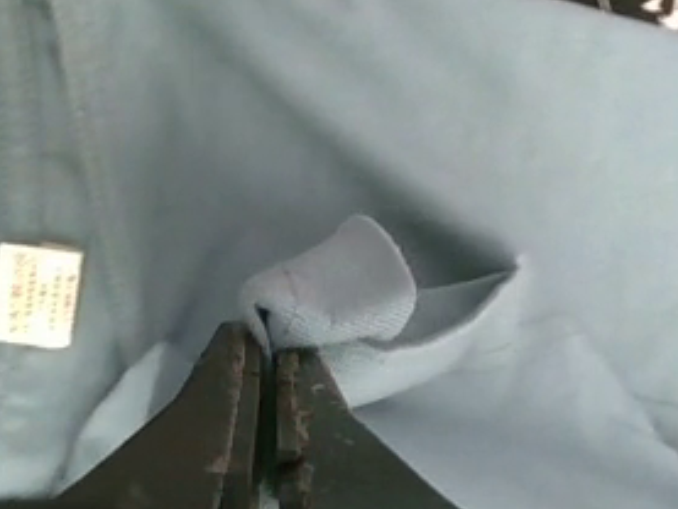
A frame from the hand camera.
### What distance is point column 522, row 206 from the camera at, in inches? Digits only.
10.9

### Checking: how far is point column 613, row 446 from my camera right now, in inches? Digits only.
11.2

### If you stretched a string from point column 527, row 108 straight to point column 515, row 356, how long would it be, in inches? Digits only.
2.8

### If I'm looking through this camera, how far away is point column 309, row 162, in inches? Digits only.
10.0

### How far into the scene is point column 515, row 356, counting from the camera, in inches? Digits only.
10.8

